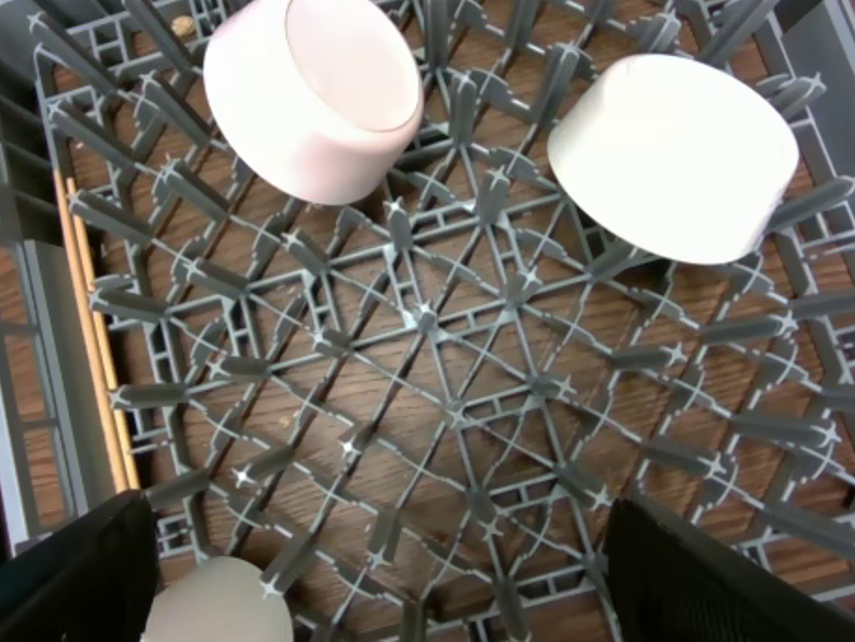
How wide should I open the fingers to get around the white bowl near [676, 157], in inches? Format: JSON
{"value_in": 4.1}
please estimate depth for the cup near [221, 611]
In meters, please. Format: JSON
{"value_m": 0.287}
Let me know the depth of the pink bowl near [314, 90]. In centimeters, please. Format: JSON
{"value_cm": 27.9}
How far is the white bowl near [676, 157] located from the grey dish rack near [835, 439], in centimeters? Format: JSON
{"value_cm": 14.3}
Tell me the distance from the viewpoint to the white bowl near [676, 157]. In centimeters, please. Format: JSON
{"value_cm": 27.0}
